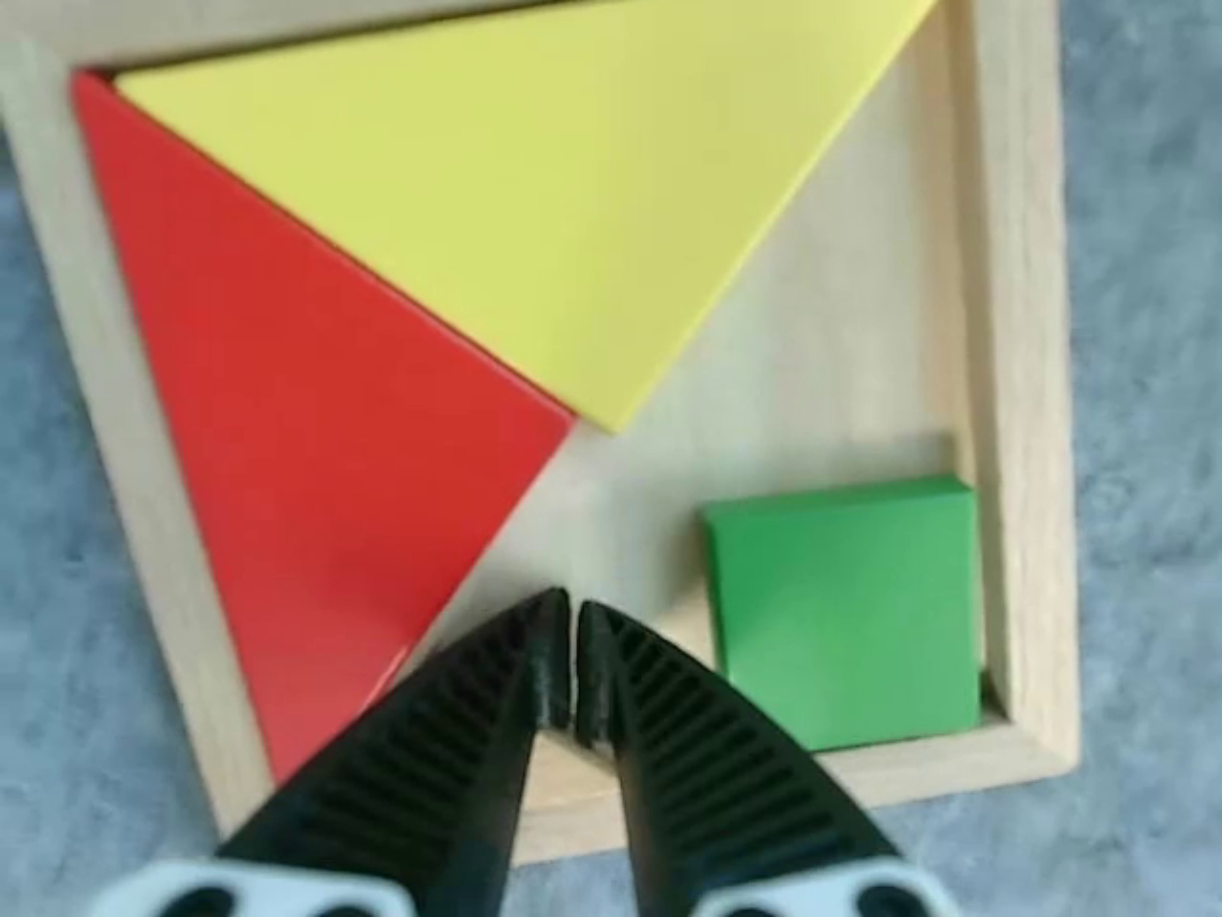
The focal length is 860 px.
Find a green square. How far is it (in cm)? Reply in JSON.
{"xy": [846, 606], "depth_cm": 11.4}
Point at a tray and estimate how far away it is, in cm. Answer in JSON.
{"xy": [1024, 383], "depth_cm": 11.0}
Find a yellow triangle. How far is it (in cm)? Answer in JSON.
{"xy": [552, 170], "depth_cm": 10.0}
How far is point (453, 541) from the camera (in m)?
0.110
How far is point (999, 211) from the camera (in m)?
0.106
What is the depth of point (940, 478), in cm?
11.6
